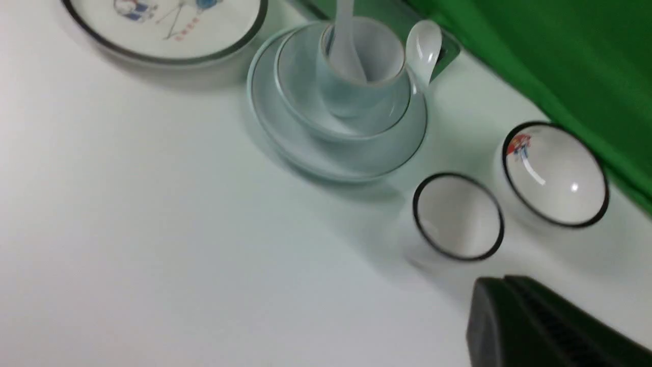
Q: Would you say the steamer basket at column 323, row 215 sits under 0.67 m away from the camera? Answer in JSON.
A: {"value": null}
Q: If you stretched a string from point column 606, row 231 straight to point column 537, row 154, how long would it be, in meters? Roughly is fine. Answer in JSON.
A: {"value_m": 0.11}
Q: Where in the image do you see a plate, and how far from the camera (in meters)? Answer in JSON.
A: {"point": [285, 127], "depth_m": 0.42}
